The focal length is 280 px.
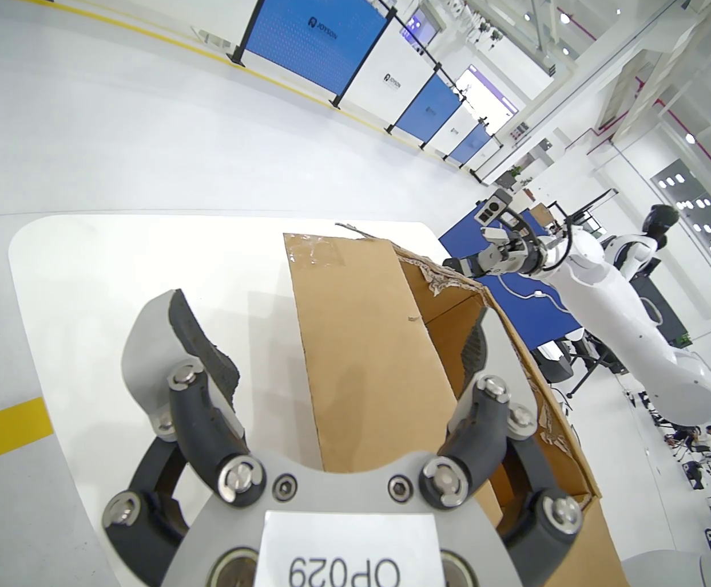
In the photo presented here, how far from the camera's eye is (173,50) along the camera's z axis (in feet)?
5.839

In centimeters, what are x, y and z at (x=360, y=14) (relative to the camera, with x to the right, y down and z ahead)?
(5.7, -272.7, 254.9)

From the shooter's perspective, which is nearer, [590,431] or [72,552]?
[72,552]

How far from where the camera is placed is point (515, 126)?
5496 millimetres

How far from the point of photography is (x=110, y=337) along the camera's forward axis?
22.3 centimetres

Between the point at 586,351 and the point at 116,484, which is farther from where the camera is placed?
the point at 586,351

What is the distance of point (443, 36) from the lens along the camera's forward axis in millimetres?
4709

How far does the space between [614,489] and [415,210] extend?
11.010 feet

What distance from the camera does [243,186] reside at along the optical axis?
4.873 ft

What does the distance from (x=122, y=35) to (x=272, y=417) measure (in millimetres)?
2566

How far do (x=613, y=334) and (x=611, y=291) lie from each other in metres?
0.078

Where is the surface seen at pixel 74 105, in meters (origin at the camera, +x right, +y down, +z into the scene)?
(-1.236, -0.834, 1.040)

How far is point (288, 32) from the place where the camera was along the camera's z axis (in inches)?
92.30

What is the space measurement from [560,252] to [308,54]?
10.633ft

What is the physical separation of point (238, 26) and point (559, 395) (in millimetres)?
4566

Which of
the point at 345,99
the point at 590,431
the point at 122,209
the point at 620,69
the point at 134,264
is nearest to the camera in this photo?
the point at 134,264

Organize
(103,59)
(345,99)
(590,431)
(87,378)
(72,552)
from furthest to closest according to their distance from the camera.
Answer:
(345,99)
(590,431)
(103,59)
(87,378)
(72,552)

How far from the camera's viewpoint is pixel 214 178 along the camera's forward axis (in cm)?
137.2

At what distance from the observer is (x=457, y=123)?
16.757 ft

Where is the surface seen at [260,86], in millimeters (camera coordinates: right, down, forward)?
(-848, -1860, 2360)

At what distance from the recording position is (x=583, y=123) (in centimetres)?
576.2

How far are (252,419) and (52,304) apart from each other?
203 millimetres
